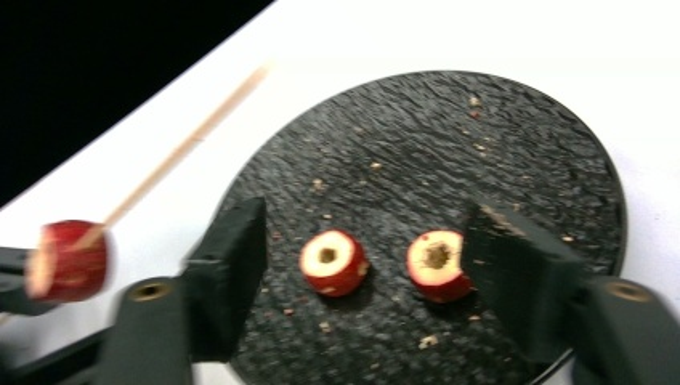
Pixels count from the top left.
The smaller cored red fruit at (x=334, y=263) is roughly 28 millimeters across.
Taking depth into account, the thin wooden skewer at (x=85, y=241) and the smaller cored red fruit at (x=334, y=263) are 96 millimeters apart.
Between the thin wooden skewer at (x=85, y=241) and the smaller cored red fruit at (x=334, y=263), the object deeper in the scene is the smaller cored red fruit.
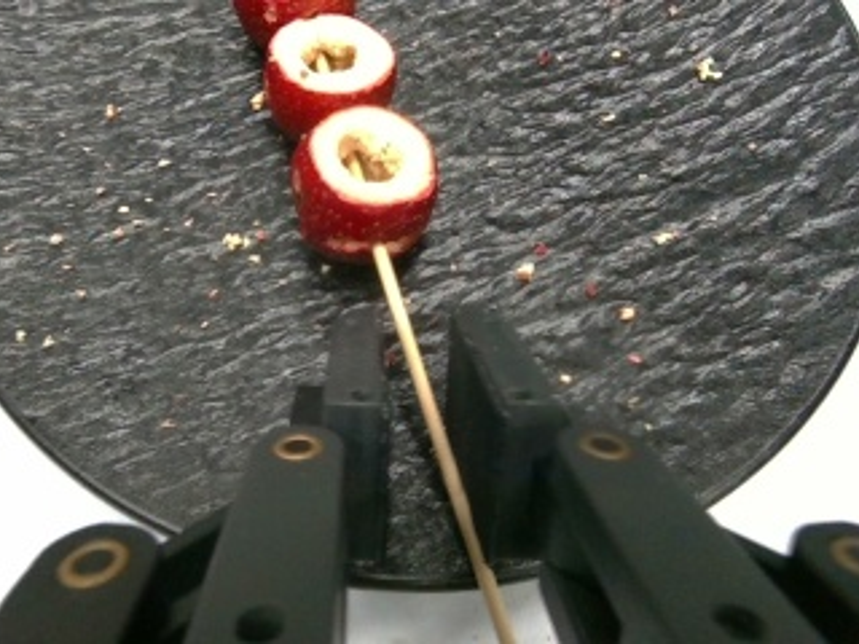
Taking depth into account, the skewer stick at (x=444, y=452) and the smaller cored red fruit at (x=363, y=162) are 61 millimeters apart.
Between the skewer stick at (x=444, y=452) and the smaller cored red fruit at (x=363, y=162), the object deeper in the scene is the smaller cored red fruit.
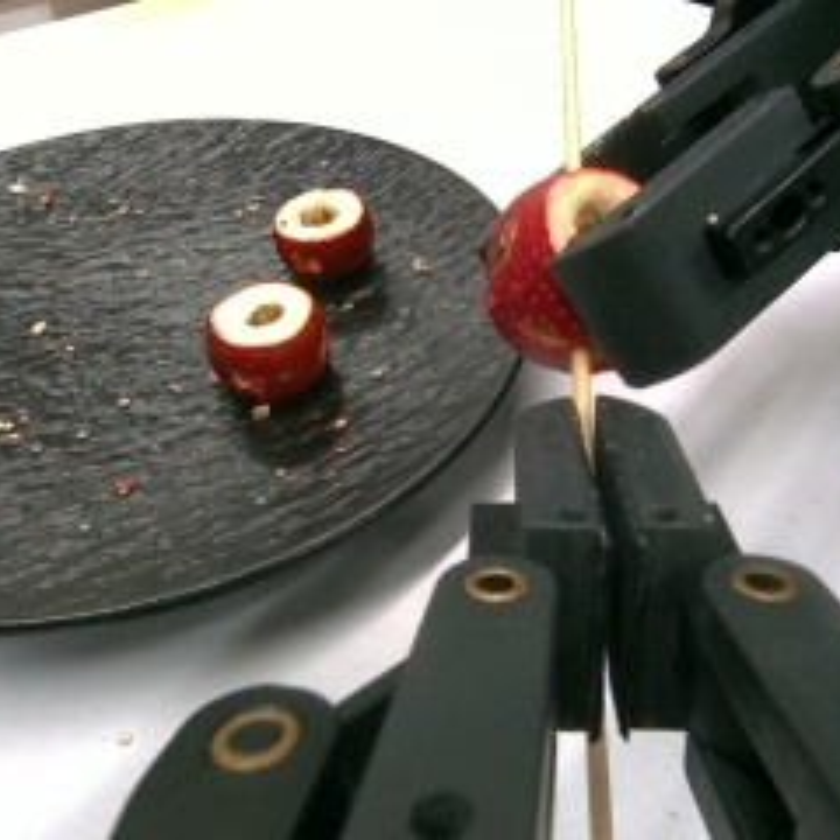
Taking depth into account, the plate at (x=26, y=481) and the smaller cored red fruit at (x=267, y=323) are 66 millimeters apart.
